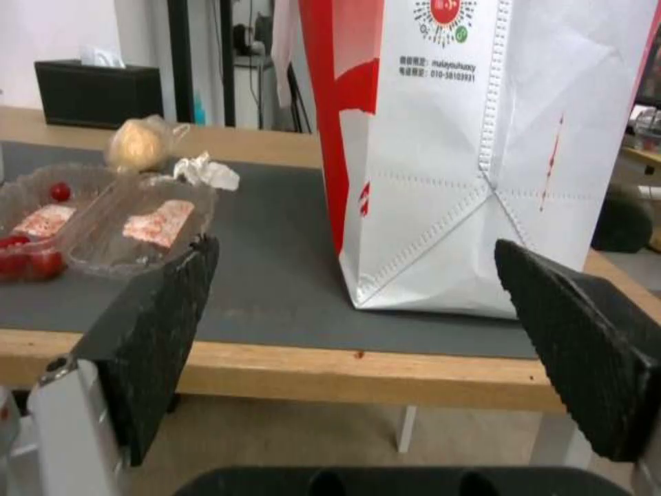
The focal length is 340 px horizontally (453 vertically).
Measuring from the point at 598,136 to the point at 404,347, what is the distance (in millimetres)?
187

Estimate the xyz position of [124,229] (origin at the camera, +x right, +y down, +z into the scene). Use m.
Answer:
(-0.227, -0.013, 0.369)

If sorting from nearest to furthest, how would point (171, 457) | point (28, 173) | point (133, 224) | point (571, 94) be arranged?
point (571, 94), point (133, 224), point (28, 173), point (171, 457)

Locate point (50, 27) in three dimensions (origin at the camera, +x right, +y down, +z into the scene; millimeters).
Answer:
(-671, -391, 801)

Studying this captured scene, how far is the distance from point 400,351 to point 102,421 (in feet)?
0.738

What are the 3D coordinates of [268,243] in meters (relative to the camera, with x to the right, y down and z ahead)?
(-0.072, -0.002, 0.389)

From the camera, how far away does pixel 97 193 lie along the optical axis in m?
0.457

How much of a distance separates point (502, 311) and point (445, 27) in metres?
0.178

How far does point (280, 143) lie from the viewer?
745mm

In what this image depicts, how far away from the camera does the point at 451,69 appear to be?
0.236 m

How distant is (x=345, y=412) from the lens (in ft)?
4.262

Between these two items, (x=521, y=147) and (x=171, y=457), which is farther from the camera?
(x=171, y=457)

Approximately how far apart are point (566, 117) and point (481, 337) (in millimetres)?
143

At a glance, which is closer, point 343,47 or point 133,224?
point 343,47

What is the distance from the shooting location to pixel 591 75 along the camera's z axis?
9.16 inches

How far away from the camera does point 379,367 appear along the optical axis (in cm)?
25.3

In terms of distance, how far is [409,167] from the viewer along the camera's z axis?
0.256 m

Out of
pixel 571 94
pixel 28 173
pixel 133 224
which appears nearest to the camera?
pixel 571 94

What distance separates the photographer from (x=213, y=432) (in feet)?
3.890

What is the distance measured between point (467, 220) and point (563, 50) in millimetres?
106

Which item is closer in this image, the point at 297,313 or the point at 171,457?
the point at 297,313

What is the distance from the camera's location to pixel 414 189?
0.260m

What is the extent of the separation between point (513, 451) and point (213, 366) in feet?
4.369
